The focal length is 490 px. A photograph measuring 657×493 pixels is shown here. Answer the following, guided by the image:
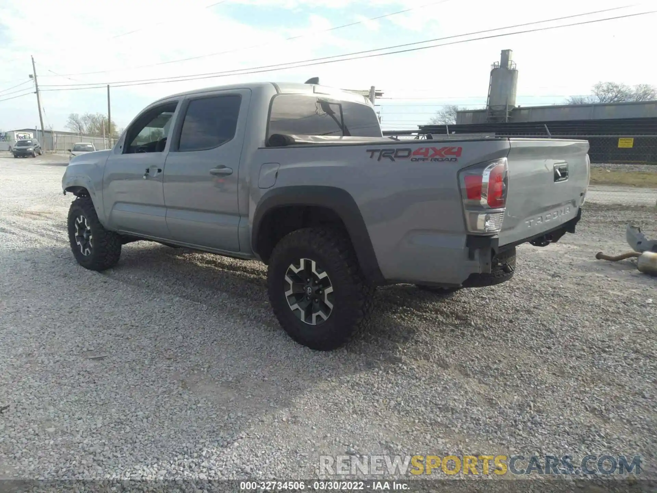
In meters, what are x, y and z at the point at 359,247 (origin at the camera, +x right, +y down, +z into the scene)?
(0.22, 0.01, 3.47)

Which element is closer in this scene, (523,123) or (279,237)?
(279,237)

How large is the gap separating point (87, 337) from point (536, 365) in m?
3.55

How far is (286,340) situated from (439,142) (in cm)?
203

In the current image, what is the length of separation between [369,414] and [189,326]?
2.02m

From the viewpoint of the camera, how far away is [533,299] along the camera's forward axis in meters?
5.00

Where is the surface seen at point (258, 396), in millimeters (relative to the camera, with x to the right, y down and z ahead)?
(-459, 978, 3195)

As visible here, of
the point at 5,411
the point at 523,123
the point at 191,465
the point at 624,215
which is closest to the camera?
the point at 191,465

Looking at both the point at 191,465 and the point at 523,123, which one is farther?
the point at 523,123

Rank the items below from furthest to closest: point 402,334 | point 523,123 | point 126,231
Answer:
point 523,123, point 126,231, point 402,334

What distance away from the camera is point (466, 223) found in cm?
303

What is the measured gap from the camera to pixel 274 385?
3332 mm

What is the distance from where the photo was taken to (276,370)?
3541 millimetres

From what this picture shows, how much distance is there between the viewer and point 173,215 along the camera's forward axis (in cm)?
490

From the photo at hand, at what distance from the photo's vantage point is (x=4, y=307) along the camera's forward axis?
4.70 meters

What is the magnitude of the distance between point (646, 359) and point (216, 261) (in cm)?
483

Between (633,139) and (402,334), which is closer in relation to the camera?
(402,334)

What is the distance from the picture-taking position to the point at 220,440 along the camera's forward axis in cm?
273

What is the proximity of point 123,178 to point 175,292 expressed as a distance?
143cm

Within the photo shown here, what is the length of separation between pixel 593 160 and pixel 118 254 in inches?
805

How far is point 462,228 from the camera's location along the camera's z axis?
10.0ft

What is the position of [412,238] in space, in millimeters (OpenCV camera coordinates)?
(555, -53, 3244)

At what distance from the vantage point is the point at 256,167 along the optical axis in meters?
4.07
